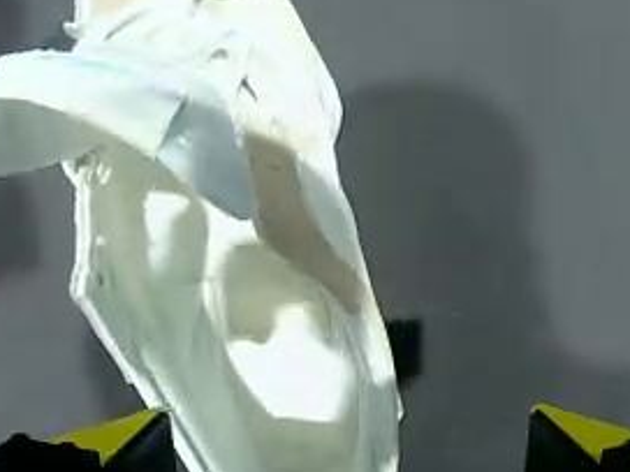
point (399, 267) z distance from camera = 24 cm.
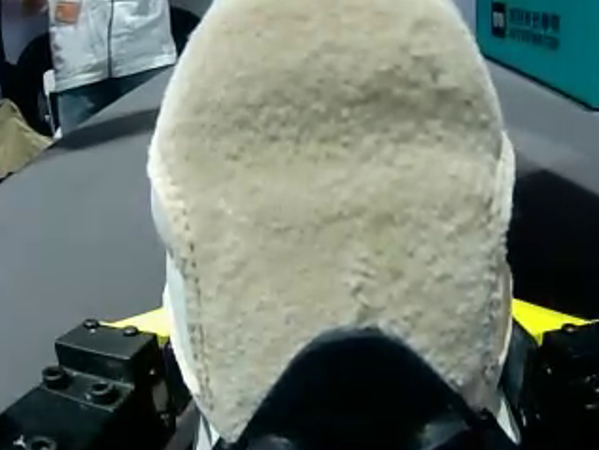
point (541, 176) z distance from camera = 23 cm.
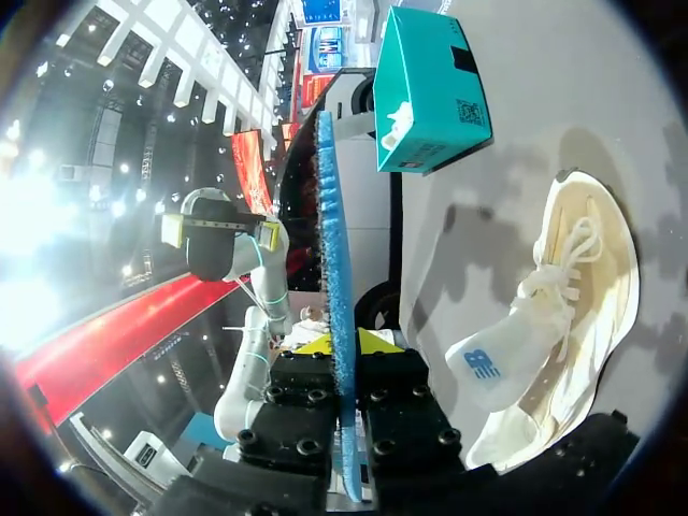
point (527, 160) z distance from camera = 21 cm.
